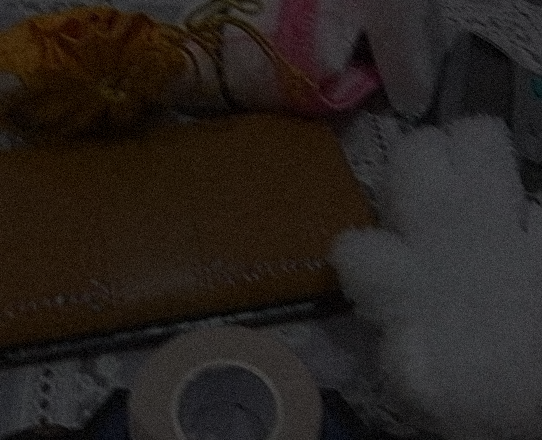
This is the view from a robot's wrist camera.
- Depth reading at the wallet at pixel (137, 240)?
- 17.9 cm
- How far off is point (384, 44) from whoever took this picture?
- 23.5 cm
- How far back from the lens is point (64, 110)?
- 19.1 cm
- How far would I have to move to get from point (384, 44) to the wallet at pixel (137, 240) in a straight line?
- 13.0 cm
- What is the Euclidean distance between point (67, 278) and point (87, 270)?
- 0.7 cm
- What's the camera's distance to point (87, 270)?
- 17.1 cm
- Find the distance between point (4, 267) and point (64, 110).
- 5.7 cm
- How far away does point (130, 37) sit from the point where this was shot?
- 17.3 cm
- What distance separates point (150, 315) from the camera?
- 16.8 cm
